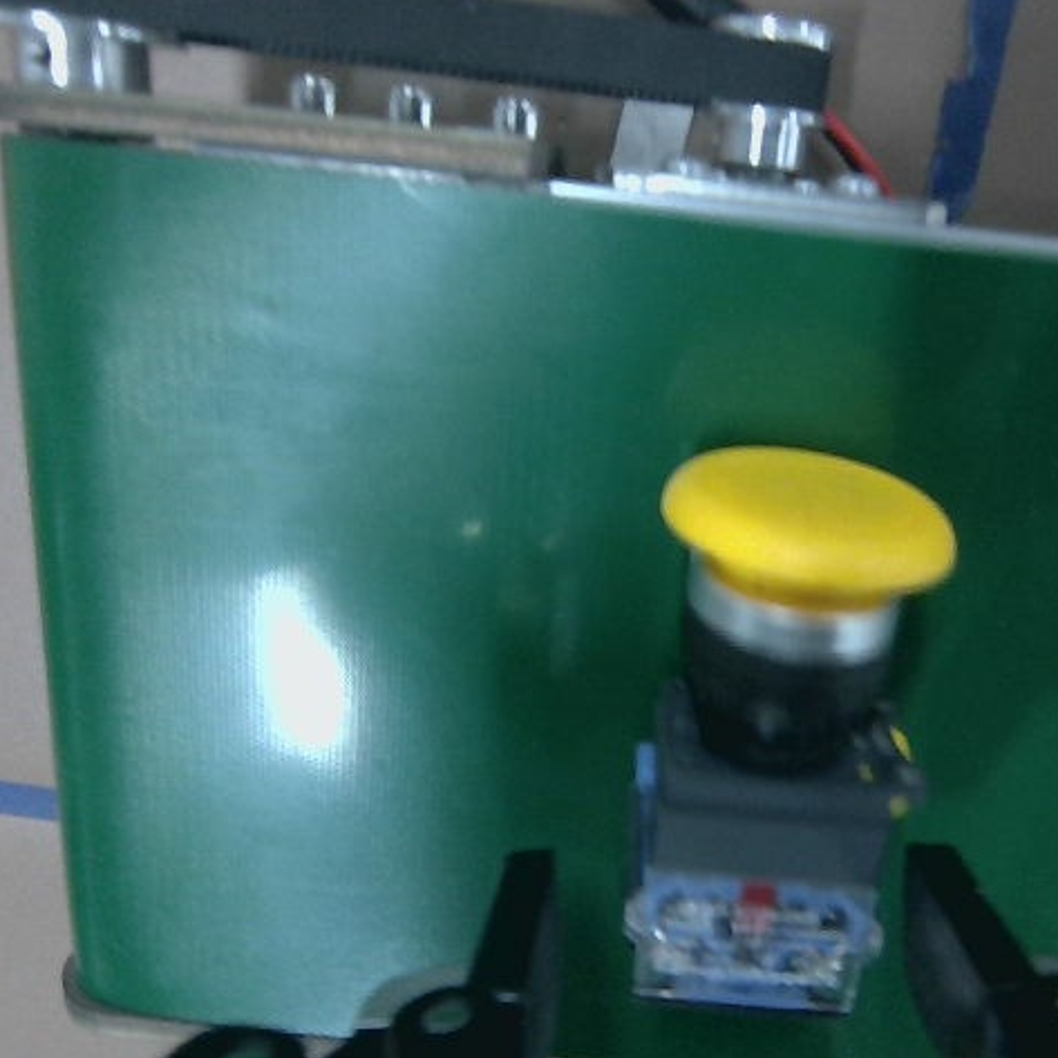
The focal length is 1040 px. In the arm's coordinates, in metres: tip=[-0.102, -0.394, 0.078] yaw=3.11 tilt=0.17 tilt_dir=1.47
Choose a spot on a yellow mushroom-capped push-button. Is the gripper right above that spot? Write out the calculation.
Yellow mushroom-capped push-button: pixel (806, 529)
Spot straight below the gripper: (726, 904)
Error right in the picture ≈ 0.010 m
Error up in the picture ≈ 0.062 m
Picture right, in the arm's axes = (cos(yaw), sin(yaw)) = (cos(3.11), sin(3.11)) = (-1.000, 0.032)
Picture up, in the arm's axes = (-sin(yaw), cos(yaw)) = (-0.032, -1.000)
Move = error right * picture right + error up * picture up = 0.010 * (-1.000, 0.032) + 0.062 * (-0.032, -1.000) = (-0.012, -0.062) m
New position = tip + move = (-0.102, -0.394) + (-0.012, -0.062) = (-0.114, -0.456) m
Distance to move = sqrt((-0.012)^2 + (-0.062)^2) = 0.063 m
Lined up (within 0.02 m)? 0.063 >= 0.02, so no
